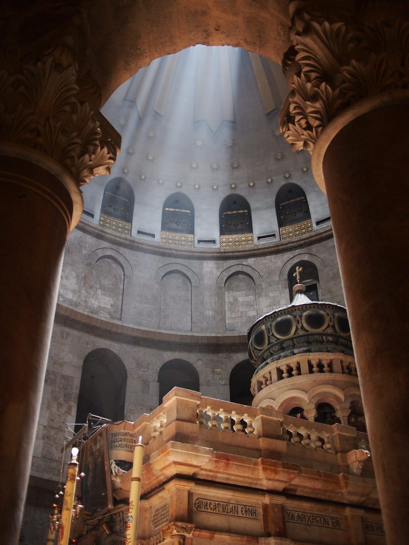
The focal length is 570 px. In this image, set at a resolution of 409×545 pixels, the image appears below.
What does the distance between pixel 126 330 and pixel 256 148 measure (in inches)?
443

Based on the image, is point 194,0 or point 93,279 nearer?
point 194,0

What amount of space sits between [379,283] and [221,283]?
808 inches

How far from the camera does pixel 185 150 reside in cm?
2789

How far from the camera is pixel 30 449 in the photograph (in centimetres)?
487

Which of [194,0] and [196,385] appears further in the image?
[196,385]

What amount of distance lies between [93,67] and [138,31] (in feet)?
3.41

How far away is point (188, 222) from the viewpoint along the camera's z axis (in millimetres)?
27078

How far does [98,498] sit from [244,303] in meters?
14.8

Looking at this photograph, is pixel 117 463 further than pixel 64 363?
No

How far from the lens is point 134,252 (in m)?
24.9

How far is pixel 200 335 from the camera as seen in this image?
23.4 meters

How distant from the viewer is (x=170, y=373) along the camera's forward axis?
80.5 feet

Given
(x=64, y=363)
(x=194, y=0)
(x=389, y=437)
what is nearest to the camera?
(x=389, y=437)

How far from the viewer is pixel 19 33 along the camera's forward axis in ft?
22.1

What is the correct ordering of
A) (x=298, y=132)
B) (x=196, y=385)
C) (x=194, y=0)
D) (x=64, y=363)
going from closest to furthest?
(x=298, y=132) → (x=194, y=0) → (x=64, y=363) → (x=196, y=385)

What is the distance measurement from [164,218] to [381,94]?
21.2 meters

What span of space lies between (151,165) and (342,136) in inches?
857

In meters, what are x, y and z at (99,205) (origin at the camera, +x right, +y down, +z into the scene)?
(-4.59, -2.93, 25.08)

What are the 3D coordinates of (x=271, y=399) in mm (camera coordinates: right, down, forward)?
(1811, 3419, 15430)

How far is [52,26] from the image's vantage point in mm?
6938

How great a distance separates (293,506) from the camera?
33.6 ft

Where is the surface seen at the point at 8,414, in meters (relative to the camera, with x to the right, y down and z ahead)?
(-1.60, 1.16, 4.68)
